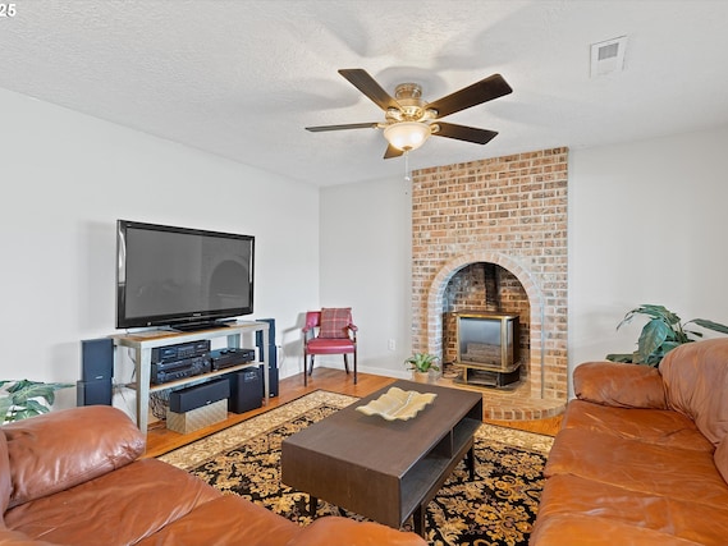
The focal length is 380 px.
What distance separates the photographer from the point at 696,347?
79.9 inches

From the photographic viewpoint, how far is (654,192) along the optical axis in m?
3.28

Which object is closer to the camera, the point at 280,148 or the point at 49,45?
the point at 49,45

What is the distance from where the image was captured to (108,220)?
2989 mm

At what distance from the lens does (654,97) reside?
2.53 m

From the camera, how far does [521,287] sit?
13.3ft

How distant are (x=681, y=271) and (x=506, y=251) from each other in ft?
4.63

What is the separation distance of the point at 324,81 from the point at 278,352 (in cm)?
313

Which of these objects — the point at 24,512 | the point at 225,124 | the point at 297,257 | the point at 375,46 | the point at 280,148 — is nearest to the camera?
the point at 24,512

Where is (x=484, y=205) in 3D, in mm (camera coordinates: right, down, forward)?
(1252, -704, 3952)

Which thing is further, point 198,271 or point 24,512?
point 198,271

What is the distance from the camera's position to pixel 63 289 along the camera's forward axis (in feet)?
8.96

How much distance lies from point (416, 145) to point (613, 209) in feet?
7.32

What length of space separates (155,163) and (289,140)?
1.16 m

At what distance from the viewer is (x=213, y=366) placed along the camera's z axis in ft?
10.6

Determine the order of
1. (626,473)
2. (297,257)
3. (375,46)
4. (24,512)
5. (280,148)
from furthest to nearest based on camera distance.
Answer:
(297,257) → (280,148) → (375,46) → (626,473) → (24,512)

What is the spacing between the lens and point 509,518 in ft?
6.08

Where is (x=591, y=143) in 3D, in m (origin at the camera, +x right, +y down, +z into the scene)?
(2.06, -1.17, 3.43)

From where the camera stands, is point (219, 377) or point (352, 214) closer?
point (219, 377)

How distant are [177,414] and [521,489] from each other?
2499 mm

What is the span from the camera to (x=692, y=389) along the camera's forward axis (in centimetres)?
193

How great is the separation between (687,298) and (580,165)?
1455 millimetres

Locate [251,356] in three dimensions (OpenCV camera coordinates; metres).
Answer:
(-1.04, 0.77, 3.54)
